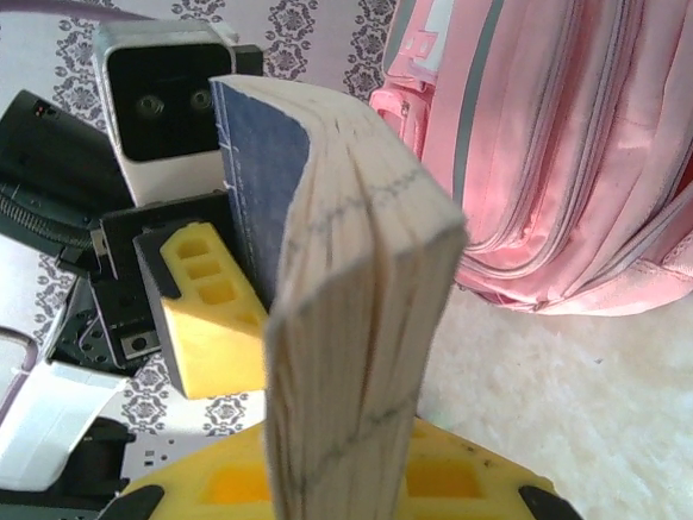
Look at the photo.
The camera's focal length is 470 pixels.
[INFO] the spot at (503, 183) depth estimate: 31.9 centimetres.
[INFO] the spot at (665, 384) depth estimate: 31.7 centimetres.
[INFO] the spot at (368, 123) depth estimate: 6.7 centimetres.
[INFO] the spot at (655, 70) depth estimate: 24.9 centimetres.
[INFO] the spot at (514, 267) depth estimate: 35.0 centimetres.
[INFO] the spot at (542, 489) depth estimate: 6.3 centimetres.
